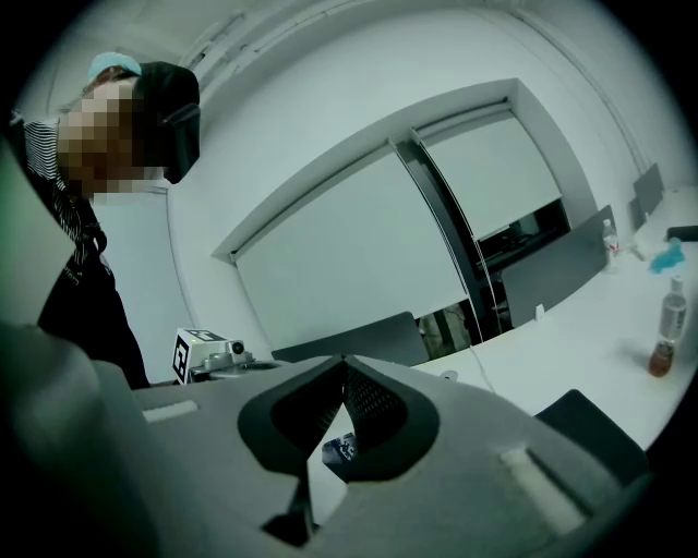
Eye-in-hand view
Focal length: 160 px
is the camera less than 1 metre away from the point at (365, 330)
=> Yes.
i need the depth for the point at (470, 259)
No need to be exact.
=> About 0.62 metres.
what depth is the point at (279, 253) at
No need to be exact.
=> About 0.82 metres.
